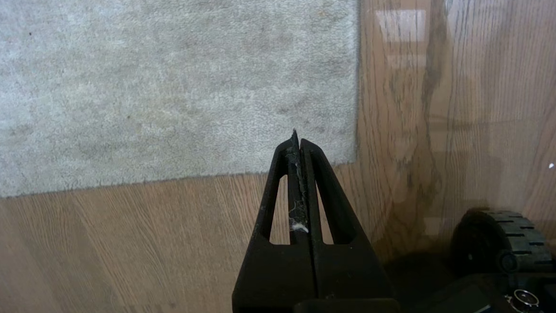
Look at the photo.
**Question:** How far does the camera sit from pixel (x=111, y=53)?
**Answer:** 42.2 centimeters

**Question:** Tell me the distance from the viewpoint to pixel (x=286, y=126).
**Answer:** 45.2 centimeters

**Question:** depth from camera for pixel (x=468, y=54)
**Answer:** 43.1 centimeters

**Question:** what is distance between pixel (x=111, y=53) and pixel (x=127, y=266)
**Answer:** 40.0 centimeters

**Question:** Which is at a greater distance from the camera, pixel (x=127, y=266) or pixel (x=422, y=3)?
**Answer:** pixel (x=127, y=266)

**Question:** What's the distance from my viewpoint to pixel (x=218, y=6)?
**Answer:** 39.9 centimeters

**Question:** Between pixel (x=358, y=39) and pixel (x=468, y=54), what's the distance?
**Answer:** 15.6 centimeters

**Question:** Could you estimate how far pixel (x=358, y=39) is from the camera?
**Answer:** 41.8 centimeters

